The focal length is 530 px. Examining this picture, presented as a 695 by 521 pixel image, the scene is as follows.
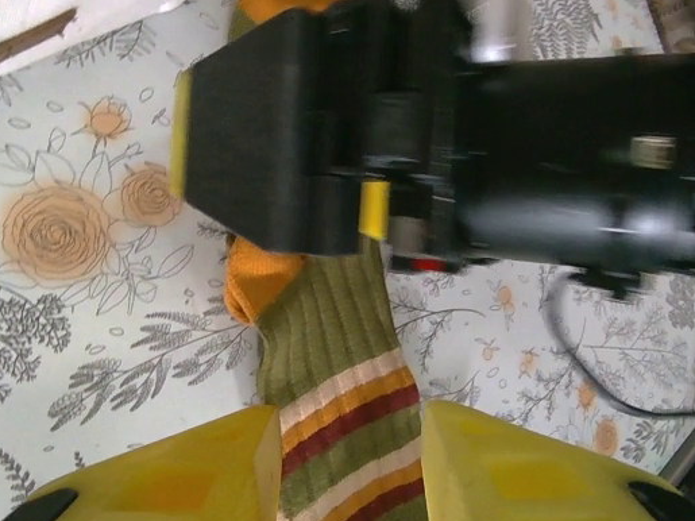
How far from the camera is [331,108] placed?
0.131m

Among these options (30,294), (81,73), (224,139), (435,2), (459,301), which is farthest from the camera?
(459,301)

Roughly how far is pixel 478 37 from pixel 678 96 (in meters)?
0.048

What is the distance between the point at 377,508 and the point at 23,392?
0.169m

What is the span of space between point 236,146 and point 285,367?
141 millimetres

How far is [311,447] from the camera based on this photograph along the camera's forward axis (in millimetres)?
253

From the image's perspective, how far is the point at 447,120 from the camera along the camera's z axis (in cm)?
11.2

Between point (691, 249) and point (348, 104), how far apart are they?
0.279 feet

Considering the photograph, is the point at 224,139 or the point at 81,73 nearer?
the point at 224,139

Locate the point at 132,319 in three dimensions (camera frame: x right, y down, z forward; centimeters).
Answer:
(-9.2, 2.5, 22.5)

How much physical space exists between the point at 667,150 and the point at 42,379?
22.1cm

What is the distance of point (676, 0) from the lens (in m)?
0.566

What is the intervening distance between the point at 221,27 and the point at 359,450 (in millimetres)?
226

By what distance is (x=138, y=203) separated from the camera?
232 mm

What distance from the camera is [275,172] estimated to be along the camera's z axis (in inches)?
5.02

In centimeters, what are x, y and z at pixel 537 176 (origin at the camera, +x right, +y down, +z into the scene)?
(4.5, -2.0, 12.3)

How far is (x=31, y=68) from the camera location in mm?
214

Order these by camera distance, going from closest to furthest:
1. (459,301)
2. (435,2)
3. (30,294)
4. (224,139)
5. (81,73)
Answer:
1. (435,2)
2. (224,139)
3. (30,294)
4. (81,73)
5. (459,301)

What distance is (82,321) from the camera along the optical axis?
214 millimetres

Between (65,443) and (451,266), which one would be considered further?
(65,443)

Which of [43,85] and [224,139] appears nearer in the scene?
[224,139]

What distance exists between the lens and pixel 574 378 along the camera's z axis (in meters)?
0.385

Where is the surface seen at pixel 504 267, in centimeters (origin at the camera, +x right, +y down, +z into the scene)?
(10.7, 0.5, 36.0)
